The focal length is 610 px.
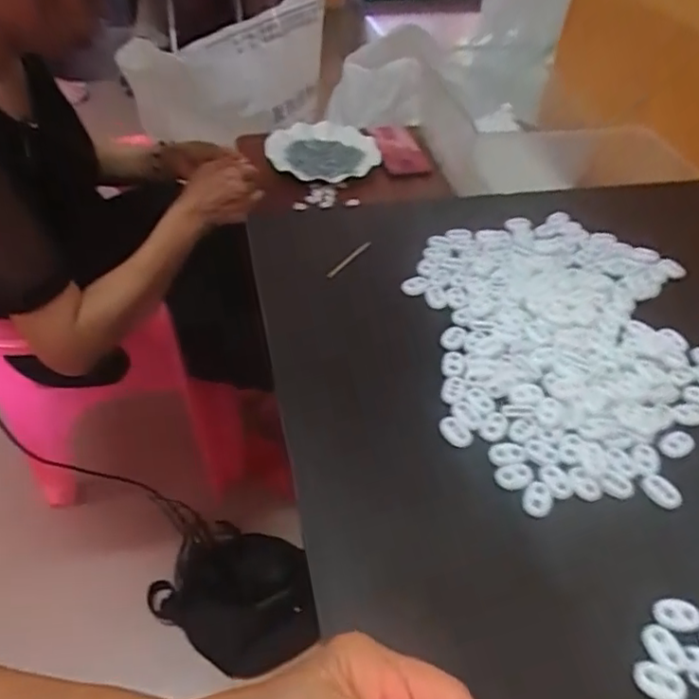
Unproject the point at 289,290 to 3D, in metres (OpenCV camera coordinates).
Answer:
(-0.051, -0.050, 0.513)

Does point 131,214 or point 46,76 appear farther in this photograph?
point 131,214

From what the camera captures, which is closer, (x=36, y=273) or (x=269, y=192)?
(x=36, y=273)

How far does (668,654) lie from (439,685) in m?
0.14

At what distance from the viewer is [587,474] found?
37.1 cm

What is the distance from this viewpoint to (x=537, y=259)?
20.18 inches

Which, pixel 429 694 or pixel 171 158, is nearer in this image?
pixel 429 694

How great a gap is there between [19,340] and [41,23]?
385 mm

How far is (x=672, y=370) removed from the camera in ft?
1.43

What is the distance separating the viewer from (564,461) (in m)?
0.38

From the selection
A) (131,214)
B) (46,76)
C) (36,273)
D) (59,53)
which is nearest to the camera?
(36,273)

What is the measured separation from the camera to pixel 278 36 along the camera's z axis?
4.540 ft

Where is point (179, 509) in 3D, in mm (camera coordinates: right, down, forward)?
(-308, 289, 1104)

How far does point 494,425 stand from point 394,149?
0.79m

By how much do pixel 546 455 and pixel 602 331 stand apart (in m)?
0.12

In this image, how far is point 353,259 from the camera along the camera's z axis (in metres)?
0.51

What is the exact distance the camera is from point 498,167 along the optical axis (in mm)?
903

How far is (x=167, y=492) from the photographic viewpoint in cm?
110.7

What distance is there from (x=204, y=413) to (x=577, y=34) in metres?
1.05

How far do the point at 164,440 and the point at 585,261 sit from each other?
76.2cm

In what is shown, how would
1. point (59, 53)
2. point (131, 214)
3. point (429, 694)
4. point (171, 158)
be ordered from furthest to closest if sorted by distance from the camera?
point (131, 214)
point (171, 158)
point (59, 53)
point (429, 694)

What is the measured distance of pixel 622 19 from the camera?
1.24 meters

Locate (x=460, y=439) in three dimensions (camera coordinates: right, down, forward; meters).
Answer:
(0.071, 0.057, 0.388)
